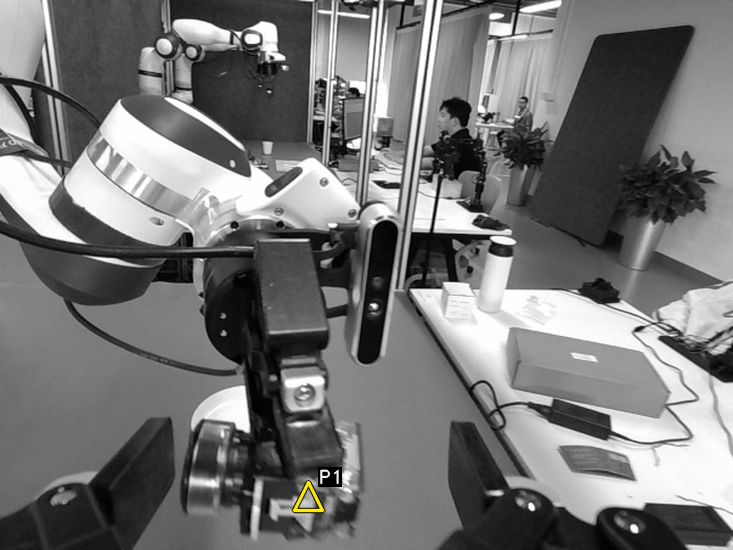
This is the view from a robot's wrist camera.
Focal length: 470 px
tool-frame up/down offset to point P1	down by 7 centimetres
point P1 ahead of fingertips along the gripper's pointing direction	7 centimetres
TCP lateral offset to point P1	left by 1 centimetre
